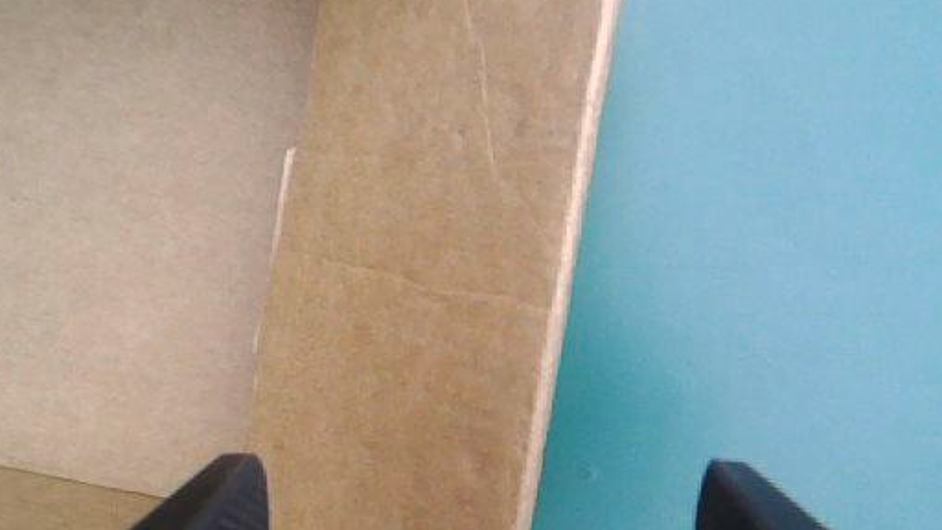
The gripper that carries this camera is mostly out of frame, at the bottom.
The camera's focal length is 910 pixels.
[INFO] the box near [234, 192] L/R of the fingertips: Left.
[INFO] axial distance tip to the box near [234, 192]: 18 centimetres.
